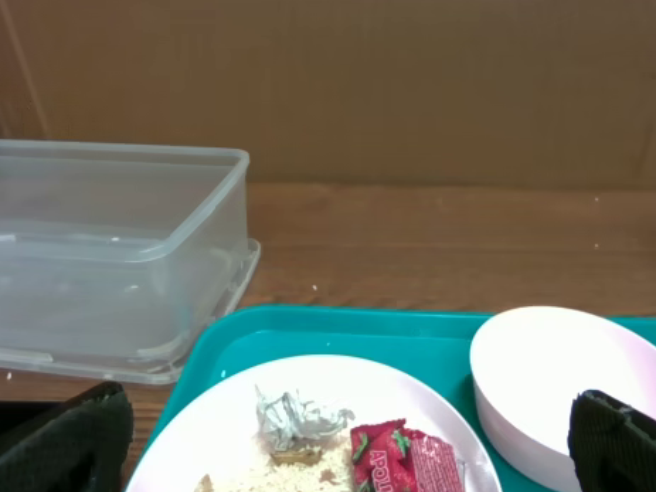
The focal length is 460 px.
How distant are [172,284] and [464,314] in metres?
0.214

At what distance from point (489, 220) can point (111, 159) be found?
39.9 centimetres

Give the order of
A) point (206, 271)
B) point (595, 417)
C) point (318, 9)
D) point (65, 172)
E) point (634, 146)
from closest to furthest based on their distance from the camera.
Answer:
1. point (595, 417)
2. point (206, 271)
3. point (65, 172)
4. point (318, 9)
5. point (634, 146)

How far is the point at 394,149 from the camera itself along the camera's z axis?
0.589 metres

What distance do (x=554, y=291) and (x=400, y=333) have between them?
6.11 inches

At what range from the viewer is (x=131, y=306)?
30.1 centimetres

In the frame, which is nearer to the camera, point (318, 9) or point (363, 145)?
point (318, 9)

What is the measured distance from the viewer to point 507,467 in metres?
0.253

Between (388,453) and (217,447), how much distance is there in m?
0.105

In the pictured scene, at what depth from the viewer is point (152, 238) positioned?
1.603 ft

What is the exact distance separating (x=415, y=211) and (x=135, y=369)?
1.125 feet

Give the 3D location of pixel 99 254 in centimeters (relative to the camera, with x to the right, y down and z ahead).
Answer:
(-13.4, 0.5, 27.7)

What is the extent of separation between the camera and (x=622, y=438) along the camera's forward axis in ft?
0.248

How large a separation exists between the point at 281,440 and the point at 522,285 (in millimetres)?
263

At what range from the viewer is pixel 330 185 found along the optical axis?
61.1 centimetres

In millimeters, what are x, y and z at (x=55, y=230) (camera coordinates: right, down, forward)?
(-290, -17, 505)

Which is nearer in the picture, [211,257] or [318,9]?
[211,257]

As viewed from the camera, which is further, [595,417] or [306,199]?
[306,199]

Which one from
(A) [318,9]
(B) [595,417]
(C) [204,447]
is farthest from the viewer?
(A) [318,9]

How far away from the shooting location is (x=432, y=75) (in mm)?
538

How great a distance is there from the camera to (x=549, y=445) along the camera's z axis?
0.213m

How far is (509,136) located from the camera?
1.855ft

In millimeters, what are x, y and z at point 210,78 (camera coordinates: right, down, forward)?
(-143, -205, 569)
